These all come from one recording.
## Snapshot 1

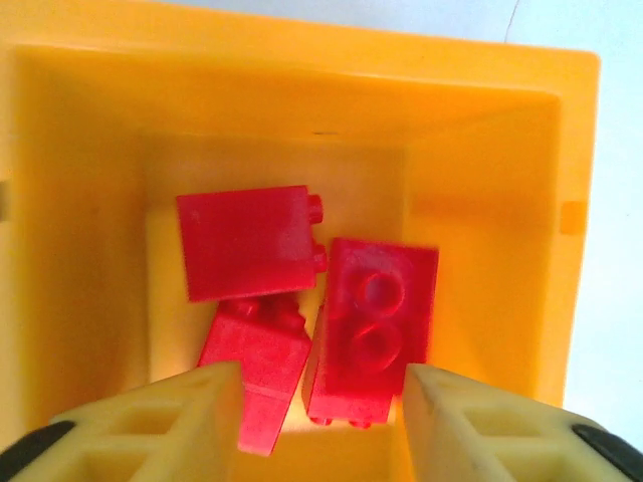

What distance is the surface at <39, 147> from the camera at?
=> Roughly 71 millimeters.
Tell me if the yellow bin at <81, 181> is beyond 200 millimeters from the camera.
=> No.
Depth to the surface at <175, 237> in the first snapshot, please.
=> Roughly 140 millimeters.
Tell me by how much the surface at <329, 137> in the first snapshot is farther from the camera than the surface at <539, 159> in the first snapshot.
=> Roughly 52 millimeters.
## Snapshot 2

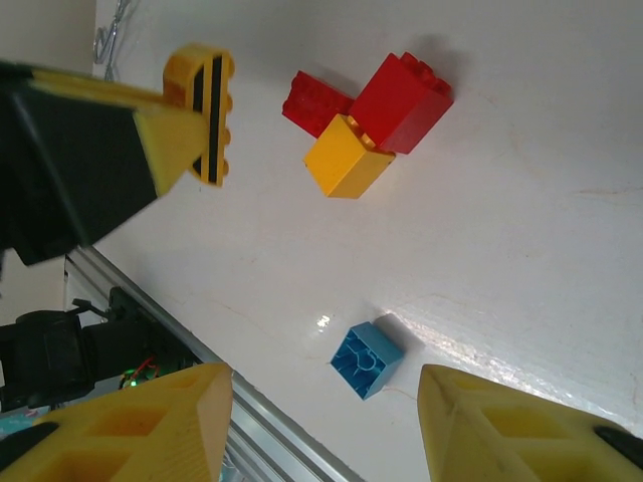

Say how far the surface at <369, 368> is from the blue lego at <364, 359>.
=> Roughly 6 millimeters.
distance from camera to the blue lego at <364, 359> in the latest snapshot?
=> Roughly 248 millimeters.
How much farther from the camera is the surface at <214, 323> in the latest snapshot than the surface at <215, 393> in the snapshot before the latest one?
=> 308 millimeters.
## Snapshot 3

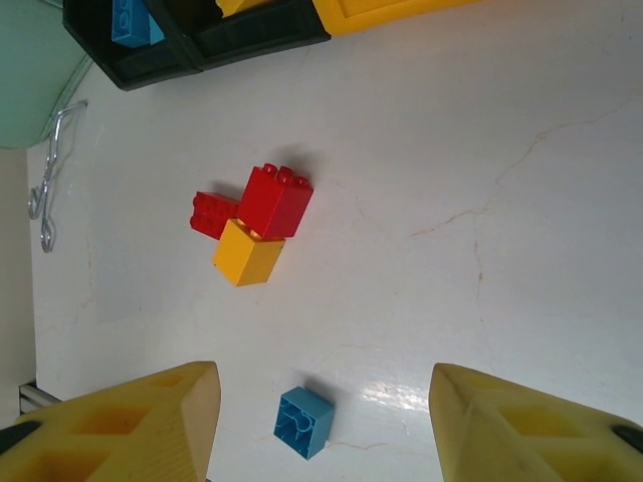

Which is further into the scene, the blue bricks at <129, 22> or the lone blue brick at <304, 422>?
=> The blue bricks.
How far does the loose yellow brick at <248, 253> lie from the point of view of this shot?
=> Roughly 270 millimeters.
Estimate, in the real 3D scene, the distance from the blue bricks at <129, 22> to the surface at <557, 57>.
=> Roughly 325 millimeters.
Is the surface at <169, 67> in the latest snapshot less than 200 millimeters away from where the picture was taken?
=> No.
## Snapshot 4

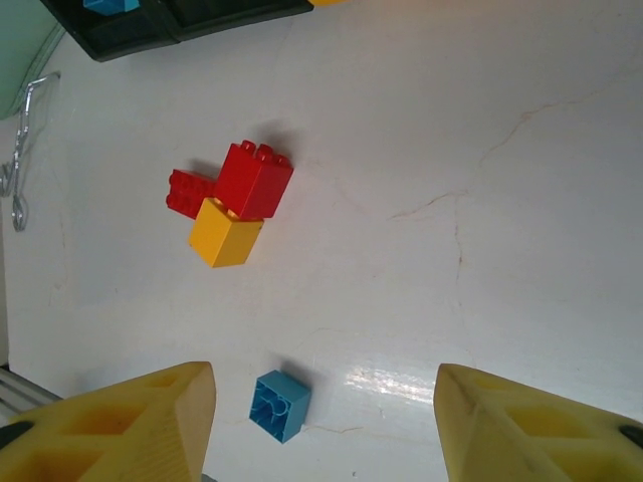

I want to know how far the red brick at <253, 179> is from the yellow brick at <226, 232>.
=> Roughly 42 millimeters.
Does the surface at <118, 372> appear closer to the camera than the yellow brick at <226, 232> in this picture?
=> No.
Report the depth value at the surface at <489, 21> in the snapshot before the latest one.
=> Roughly 203 millimeters.
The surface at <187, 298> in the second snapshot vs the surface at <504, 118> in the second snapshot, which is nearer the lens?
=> The surface at <504, 118> in the second snapshot.
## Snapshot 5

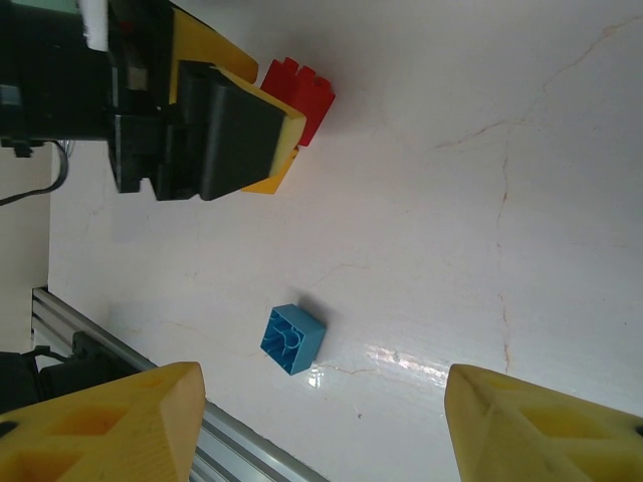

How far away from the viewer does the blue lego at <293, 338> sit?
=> Roughly 262 millimeters.
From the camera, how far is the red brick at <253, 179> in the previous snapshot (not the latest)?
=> Roughly 244 millimeters.
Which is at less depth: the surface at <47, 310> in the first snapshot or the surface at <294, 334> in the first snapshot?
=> The surface at <47, 310> in the first snapshot.
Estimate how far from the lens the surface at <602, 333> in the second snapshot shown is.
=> Roughly 174 millimeters.
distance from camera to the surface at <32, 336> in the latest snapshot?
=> Roughly 681 millimeters.
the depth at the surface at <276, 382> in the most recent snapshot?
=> Roughly 289 millimeters.
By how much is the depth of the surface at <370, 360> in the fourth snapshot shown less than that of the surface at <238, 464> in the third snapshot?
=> 93 millimeters.
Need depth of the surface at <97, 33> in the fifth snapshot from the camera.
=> Roughly 164 millimeters.
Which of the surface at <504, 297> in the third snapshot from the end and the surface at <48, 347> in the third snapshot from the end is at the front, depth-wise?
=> The surface at <504, 297> in the third snapshot from the end.
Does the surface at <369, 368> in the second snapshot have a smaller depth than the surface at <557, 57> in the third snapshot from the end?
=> No.
